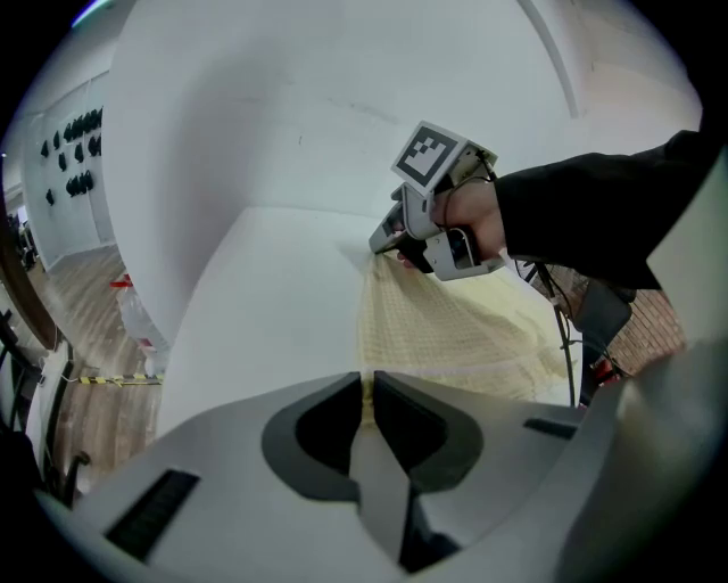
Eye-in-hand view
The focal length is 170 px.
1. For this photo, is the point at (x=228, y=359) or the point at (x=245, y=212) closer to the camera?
the point at (x=228, y=359)
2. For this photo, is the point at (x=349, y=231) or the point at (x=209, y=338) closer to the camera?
the point at (x=209, y=338)
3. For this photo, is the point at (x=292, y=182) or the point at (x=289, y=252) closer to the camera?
the point at (x=289, y=252)
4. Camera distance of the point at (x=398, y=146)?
0.395 m
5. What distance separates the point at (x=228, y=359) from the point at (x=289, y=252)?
0.167 m
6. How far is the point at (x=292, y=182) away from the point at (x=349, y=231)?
0.199 m
